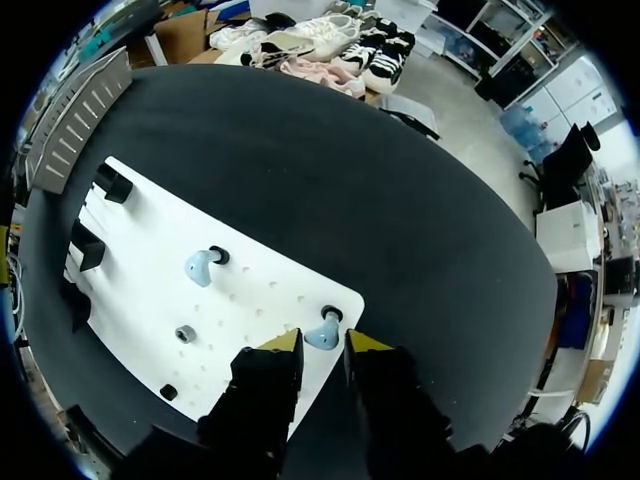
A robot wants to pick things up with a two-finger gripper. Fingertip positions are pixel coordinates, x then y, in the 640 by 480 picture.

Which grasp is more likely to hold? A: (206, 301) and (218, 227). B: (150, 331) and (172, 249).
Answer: A

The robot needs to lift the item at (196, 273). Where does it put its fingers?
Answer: [[212, 222], [217, 309]]

